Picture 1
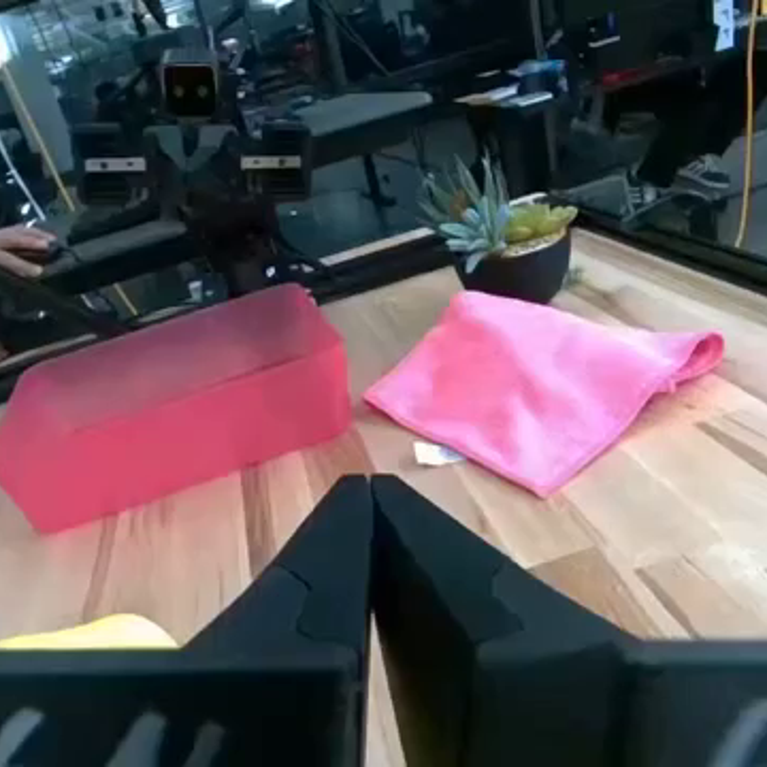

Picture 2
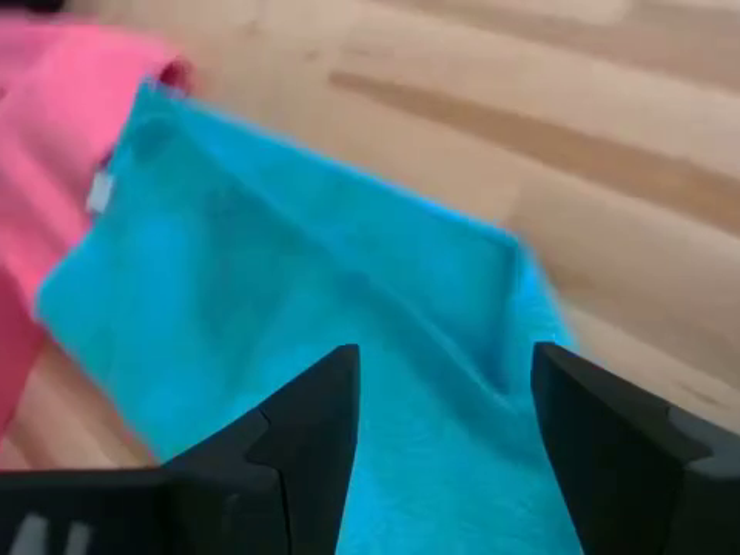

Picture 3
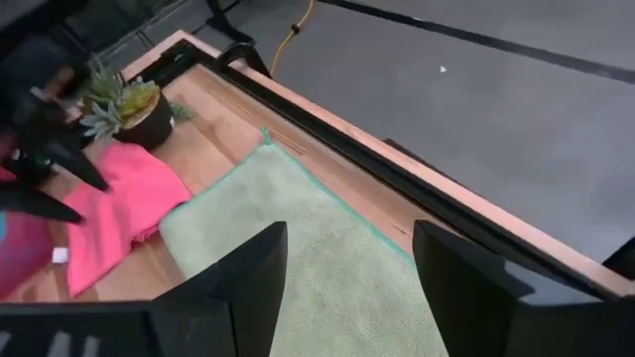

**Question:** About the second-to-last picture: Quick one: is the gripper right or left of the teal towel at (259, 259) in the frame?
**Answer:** Right

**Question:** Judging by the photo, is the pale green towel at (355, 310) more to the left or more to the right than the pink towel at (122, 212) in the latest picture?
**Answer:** Right

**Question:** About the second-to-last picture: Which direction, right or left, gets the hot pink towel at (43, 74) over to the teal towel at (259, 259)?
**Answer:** Right

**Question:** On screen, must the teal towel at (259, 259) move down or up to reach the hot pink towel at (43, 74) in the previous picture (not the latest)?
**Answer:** Up

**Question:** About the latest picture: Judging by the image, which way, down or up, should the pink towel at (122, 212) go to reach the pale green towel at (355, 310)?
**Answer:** Down

